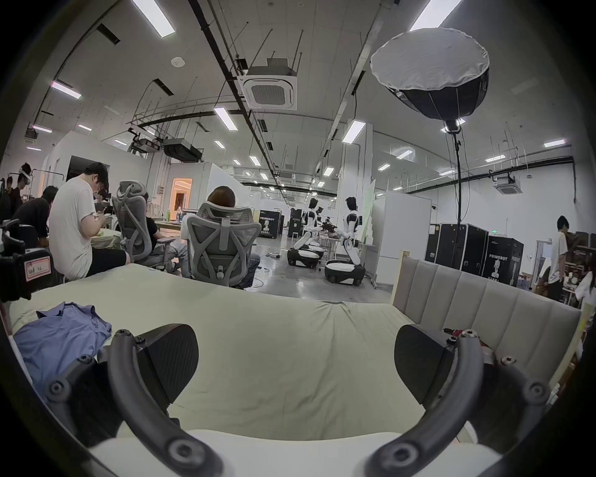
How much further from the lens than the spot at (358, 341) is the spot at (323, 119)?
Roughly 15.9ft.

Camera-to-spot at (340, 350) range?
Roughly 1.9ft.

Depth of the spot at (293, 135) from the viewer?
Roughly 21.0ft.

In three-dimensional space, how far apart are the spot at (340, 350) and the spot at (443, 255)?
Roughly 13.6ft.

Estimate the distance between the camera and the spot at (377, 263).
Roughly 9.7ft.

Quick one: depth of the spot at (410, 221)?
Roughly 9.1ft.

